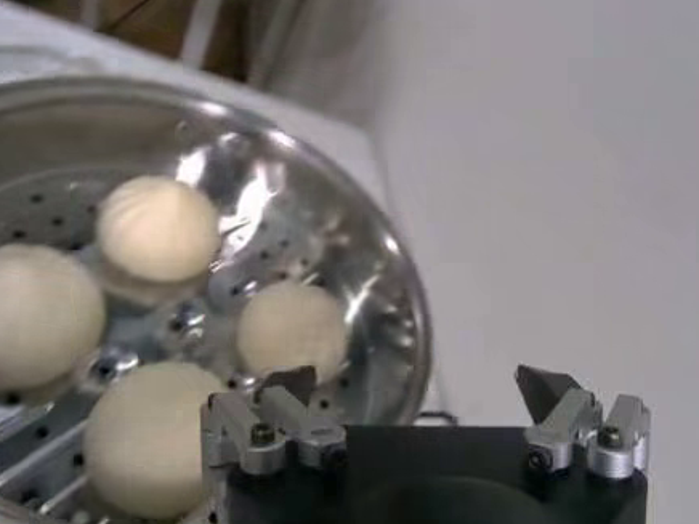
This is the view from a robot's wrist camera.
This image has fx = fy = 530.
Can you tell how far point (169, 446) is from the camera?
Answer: approx. 25.9 centimeters
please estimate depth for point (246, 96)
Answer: approx. 81.6 centimeters
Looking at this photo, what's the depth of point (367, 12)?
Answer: approx. 105.4 centimeters
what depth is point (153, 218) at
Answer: approx. 34.3 centimeters
